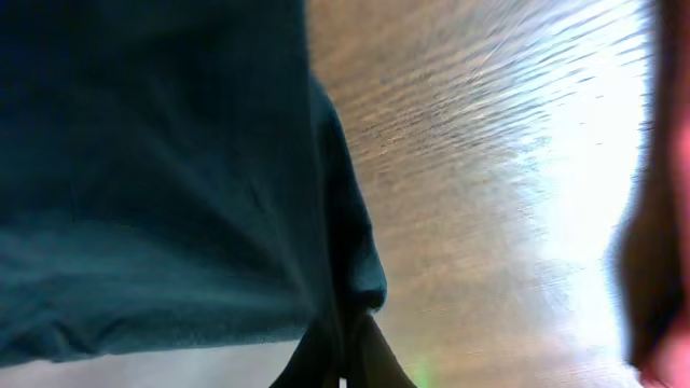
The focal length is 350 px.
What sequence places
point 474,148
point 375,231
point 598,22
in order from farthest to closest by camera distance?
point 375,231, point 474,148, point 598,22

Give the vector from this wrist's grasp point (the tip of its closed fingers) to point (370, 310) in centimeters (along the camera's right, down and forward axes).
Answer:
(1.2, 1.3, 4.6)

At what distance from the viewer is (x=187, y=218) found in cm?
12.2

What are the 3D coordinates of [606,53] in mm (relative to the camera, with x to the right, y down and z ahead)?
(61, -32, 80)

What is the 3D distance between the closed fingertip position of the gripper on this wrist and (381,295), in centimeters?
4.4

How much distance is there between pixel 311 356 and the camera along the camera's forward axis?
0.209ft

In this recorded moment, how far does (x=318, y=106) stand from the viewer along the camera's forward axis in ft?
0.311

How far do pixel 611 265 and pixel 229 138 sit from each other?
13.1 cm

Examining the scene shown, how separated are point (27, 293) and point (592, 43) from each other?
0.232 m

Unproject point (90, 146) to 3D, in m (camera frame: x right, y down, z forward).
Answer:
(-0.079, -0.015, 0.109)

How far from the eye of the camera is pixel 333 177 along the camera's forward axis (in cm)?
10.7

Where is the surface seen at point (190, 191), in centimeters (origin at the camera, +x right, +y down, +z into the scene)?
(-5.0, -0.1, 11.5)

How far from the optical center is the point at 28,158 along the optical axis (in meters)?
0.114

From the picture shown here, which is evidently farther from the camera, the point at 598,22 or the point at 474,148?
the point at 474,148

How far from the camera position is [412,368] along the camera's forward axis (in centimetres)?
16.4

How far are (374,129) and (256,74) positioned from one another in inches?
1.37

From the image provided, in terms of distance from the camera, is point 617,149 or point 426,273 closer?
point 617,149

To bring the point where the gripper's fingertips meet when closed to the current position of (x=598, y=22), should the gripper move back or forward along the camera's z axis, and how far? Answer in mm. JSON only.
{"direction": "back", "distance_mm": 18}

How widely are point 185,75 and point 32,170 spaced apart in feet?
0.232

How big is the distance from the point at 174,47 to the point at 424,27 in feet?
0.206

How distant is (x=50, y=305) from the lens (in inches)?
6.44

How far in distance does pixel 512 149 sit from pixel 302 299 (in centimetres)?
9.4

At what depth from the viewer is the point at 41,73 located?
0.315 ft

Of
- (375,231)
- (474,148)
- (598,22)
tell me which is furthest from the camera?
(375,231)

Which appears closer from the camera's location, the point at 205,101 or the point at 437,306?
the point at 205,101

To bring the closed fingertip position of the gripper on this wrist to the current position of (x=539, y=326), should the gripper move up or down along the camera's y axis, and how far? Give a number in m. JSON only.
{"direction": "down", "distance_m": 0.018}

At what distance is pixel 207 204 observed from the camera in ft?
0.386
